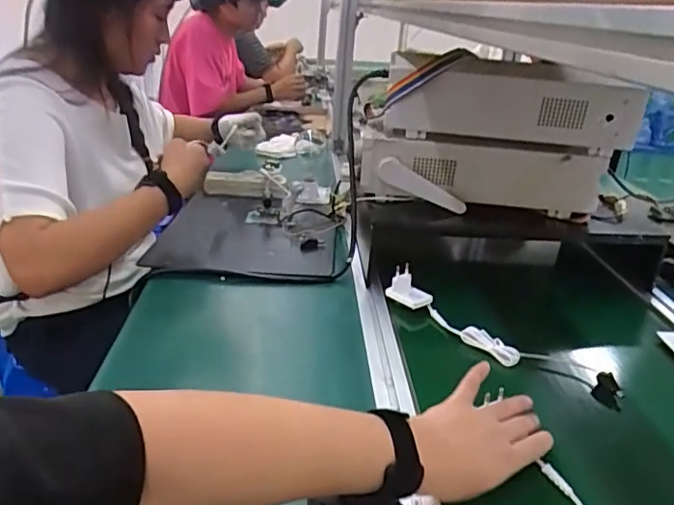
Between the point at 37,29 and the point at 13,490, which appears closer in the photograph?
the point at 13,490

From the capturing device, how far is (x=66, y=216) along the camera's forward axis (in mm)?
783

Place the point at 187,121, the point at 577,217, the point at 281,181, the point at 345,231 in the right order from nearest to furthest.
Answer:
the point at 577,217 → the point at 345,231 → the point at 281,181 → the point at 187,121

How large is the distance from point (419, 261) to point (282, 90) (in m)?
1.230

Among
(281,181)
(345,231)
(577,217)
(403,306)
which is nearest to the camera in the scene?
(403,306)

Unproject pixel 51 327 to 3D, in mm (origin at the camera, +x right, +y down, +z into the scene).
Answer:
(-522, 137, 1028)

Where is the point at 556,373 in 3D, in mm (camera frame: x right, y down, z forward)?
(267, 147, 681)

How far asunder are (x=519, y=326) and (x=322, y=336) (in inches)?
24.36

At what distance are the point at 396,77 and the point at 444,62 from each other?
0.288ft

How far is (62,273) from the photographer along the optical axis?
80.0 cm

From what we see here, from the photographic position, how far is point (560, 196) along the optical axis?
0.881 metres

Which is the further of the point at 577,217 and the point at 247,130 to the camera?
the point at 247,130

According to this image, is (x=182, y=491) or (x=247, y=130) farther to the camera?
(x=247, y=130)

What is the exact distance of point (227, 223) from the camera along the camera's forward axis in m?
1.052

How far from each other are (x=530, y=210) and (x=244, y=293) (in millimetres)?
461

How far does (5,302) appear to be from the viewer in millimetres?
1021

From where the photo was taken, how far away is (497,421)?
0.498 meters

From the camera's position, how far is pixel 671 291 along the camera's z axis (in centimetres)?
90.7

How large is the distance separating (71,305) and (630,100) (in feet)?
3.221

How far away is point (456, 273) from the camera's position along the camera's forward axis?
4.137ft

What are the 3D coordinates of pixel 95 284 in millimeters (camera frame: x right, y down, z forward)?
(-443, 59, 1032)

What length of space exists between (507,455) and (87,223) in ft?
2.065

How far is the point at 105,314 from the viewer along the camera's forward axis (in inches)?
40.32
